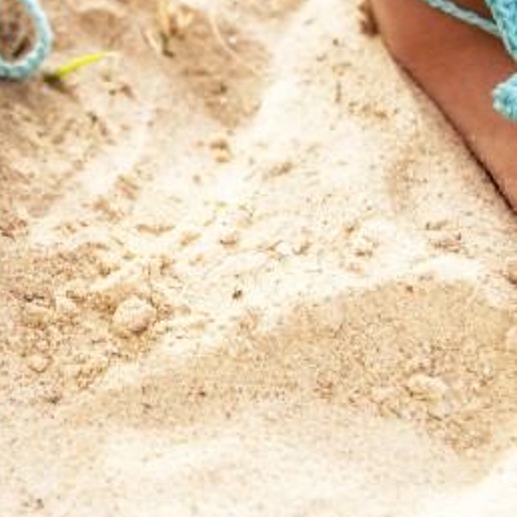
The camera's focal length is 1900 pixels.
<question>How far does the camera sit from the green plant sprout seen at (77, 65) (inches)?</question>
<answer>Roughly 20 inches from the viewpoint.</answer>
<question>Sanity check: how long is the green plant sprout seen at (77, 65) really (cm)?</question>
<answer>It's 2 centimetres long.</answer>
